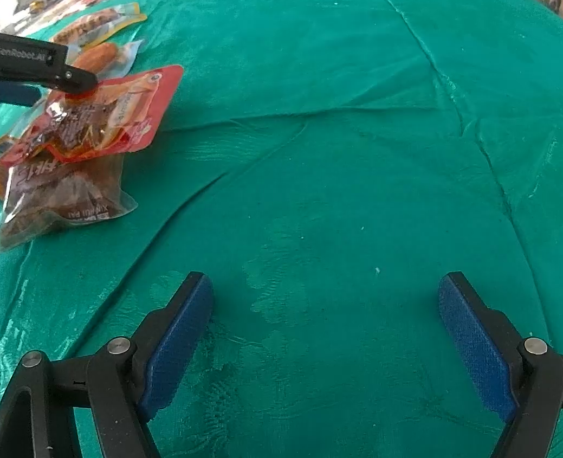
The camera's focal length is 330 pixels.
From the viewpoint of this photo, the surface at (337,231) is 5.4in away.
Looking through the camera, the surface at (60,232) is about 6.1in away.
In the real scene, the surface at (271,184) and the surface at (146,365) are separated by 4.0in, point to point.
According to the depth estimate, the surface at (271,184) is 6.1in from the camera.
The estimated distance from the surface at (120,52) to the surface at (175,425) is 11.5in.
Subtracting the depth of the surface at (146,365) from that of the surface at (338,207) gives 2.8in.
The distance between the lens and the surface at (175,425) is 4.1in.
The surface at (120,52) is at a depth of 9.9in.
